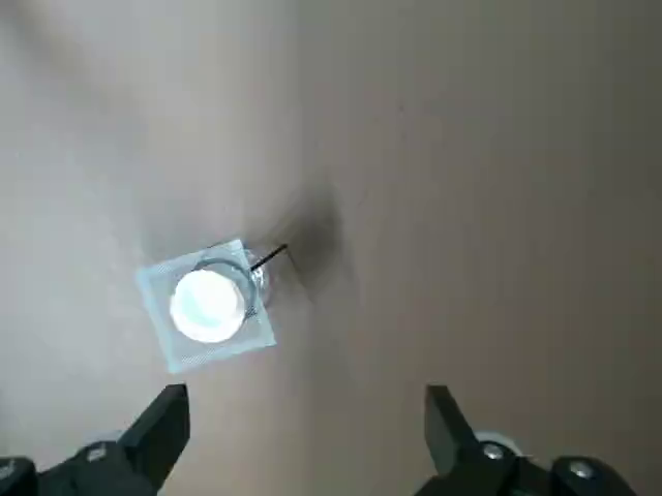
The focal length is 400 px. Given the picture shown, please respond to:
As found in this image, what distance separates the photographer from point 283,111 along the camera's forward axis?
0.532 m

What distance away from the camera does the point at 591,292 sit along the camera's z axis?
21.88 inches

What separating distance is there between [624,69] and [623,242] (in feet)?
0.734

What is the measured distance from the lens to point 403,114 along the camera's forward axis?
526 mm

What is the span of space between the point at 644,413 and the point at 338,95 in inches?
24.93

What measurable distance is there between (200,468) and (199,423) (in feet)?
0.260

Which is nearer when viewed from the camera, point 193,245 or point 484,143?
point 484,143

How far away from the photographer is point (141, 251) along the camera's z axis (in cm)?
57.3

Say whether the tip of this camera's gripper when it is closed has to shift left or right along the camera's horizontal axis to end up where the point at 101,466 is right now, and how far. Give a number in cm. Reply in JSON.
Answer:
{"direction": "left", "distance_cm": 4.4}

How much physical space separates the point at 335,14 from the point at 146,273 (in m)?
0.395

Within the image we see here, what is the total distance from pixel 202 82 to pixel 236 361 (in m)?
0.396

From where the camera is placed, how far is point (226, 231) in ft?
1.846

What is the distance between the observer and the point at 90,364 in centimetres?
60.6

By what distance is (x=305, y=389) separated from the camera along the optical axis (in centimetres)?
59.7

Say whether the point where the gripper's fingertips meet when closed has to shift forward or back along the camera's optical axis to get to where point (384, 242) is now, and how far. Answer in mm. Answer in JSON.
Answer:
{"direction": "forward", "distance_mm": 400}

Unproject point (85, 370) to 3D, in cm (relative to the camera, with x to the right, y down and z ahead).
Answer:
(-37.8, 18.5, 60.8)

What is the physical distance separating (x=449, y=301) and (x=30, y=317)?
0.621m

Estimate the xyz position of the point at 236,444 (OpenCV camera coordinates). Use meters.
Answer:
(-0.149, 0.303, 0.618)

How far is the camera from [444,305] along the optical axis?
567mm

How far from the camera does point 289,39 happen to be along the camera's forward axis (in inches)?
20.36

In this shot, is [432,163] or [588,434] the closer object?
[432,163]

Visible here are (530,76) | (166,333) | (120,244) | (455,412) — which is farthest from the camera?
(120,244)

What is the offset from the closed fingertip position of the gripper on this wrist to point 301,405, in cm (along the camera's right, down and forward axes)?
(-3.8, 18.0, 44.6)

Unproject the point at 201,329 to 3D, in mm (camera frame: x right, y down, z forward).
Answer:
(-145, 88, 442)

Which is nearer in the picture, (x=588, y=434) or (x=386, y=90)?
(x=386, y=90)

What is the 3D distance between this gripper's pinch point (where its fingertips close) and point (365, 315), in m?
0.425

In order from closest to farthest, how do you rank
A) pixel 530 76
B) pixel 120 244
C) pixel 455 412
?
pixel 455 412 < pixel 530 76 < pixel 120 244
